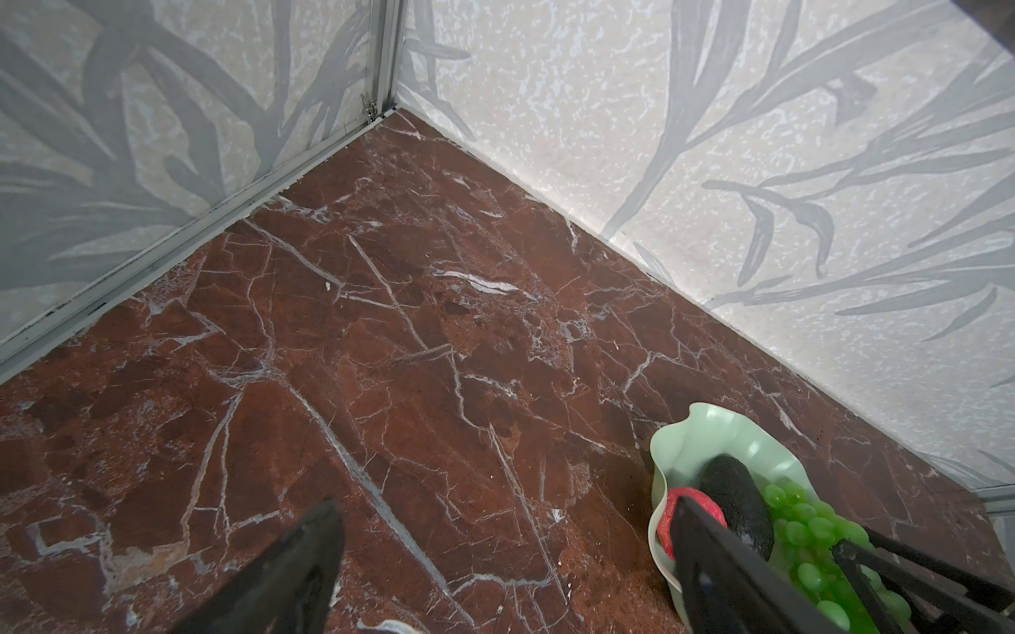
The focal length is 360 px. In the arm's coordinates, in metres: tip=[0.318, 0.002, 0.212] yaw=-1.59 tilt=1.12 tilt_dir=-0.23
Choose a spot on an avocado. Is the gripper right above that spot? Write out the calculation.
Avocado: at (727, 485)
Going straight down, the gripper lands at: (385, 561)
Error right in the picture ≈ 0.293 m
Error up in the picture ≈ 0.057 m
Picture right, in the arm's axes = (cos(yaw), sin(yaw)) = (cos(-1.59), sin(-1.59)) = (-0.019, -1.000)
Picture up, in the arm's axes = (-sin(yaw), cos(yaw)) = (1.000, -0.019)
Move = error right × picture right + error up × picture up = 0.293 × (-0.019, -1.000) + 0.057 × (1.000, -0.019) = (0.051, -0.294) m
New position = tip + move = (0.318, 0.002) + (0.051, -0.294) = (0.369, -0.292) m
Distance to move = √(0.051² + (-0.294)²) = 0.298 m
Lined up (within 0.02 m)? 0.298 ≥ 0.02, so no
